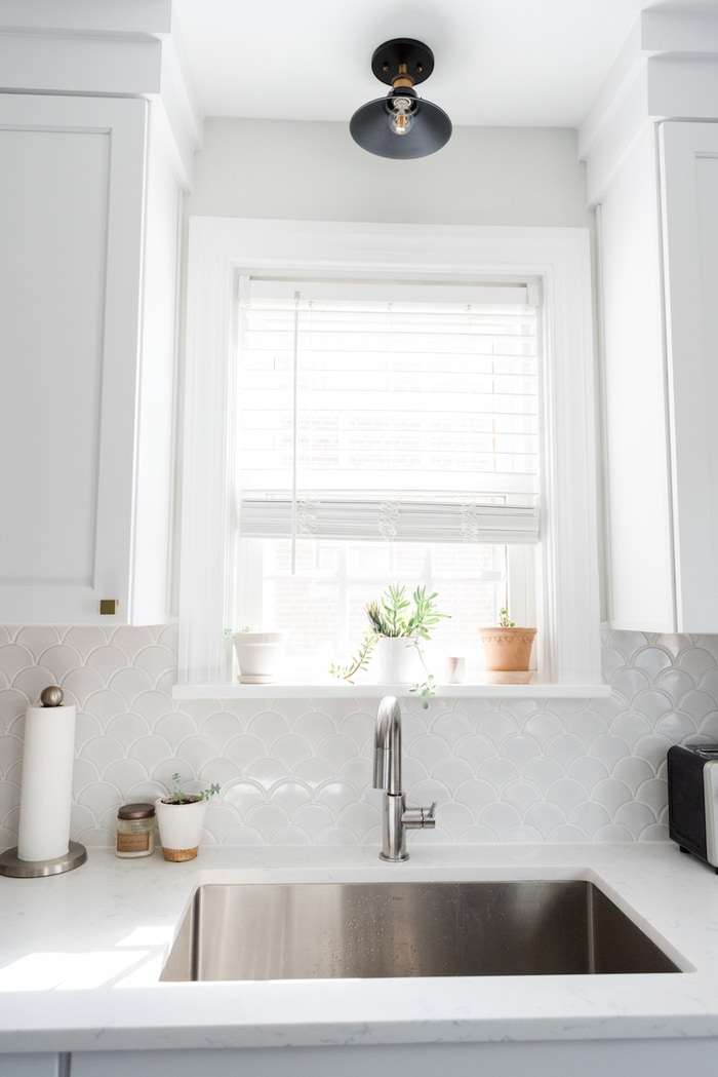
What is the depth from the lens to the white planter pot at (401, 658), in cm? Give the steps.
Edges: (372, 662), (421, 662)
Actual size parallel to the image plane ≈ 11.1 cm
Size in pixels = 421 − 372 = 49 px
Focal length ≈ 740 px
Depth = focal length × actual size / size in pixels = 740 × 11.1 / 49 = 167.6 cm
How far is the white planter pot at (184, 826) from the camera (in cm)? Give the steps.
Edges: (181, 802), (181, 862)
Actual size parallel to the image plane ≈ 12.5 cm
Size in pixels = 862 − 802 = 60 px
Depth = focal length × actual size / size in pixels = 740 × 12.5 / 60 = 154.2 cm
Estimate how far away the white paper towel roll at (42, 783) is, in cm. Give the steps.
Edges: (51, 707), (42, 862)
Actual size parallel to the image plane ≈ 31.4 cm
Size in pixels = √((51 − 42)² + (862 − 707)²) = 155 px
Depth = focal length × actual size / size in pixels = 740 × 31.4 / 155 = 149.9 cm
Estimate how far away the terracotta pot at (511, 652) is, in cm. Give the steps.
Edges: (508, 627), (508, 683)
Actual size parallel to the image plane ≈ 13.1 cm
Size in pixels = 683 − 627 = 56 px
Depth = focal length × actual size / size in pixels = 740 × 13.1 / 56 = 173.1 cm
